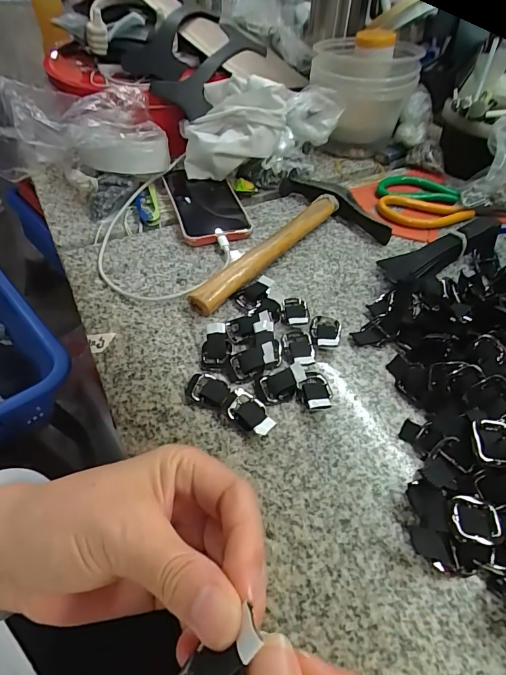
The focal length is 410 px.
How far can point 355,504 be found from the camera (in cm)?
25.8

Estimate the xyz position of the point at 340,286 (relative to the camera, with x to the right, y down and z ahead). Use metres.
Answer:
(0.084, -0.049, 0.394)

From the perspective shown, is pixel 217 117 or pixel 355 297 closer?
pixel 355 297

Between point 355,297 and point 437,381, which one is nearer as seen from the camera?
point 437,381

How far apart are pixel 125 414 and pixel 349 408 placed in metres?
0.164

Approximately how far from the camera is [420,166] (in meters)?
0.545

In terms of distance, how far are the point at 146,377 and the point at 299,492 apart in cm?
14.3

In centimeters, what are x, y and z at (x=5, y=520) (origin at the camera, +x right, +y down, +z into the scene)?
(-10.9, 8.0, 18.0)

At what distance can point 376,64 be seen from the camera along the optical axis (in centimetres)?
50.1

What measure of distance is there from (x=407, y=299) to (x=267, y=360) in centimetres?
13.9

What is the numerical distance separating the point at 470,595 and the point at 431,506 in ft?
0.157

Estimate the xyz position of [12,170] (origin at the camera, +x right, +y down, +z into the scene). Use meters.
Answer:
(-0.281, -0.195, 0.479)

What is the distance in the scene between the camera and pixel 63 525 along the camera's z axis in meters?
0.162

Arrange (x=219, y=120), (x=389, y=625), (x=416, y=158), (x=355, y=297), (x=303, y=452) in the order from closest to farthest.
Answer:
(x=389, y=625), (x=303, y=452), (x=355, y=297), (x=219, y=120), (x=416, y=158)

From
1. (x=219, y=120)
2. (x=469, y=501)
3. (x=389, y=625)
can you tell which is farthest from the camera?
(x=219, y=120)

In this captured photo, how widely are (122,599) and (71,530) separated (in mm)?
53

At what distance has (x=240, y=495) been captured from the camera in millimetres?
165

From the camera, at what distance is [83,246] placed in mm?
428

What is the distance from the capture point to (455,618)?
0.722 ft

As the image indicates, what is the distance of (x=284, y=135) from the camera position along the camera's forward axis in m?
0.480

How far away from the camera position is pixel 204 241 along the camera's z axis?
42.8cm

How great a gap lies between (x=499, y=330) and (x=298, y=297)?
6.46 inches

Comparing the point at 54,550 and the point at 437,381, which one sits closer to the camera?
the point at 54,550
